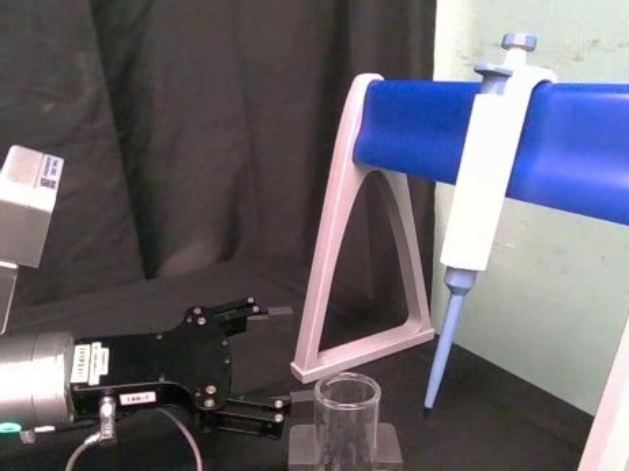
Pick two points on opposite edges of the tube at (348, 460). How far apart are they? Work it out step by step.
Real span ~ 1.6 cm
Opposite edges: (319, 460), (376, 460)
Span in the image = 376 - 319 = 57 px
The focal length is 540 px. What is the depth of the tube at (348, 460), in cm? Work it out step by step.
Depth = focal length * real span / span in the image = 540 * 1.6 / 57 = 15.2 cm
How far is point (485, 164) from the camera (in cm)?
31.1
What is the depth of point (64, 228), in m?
0.706
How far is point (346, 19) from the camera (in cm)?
79.0
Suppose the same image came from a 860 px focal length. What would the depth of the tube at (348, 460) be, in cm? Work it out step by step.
Depth = focal length * real span / span in the image = 860 * 1.6 / 57 = 24.1 cm
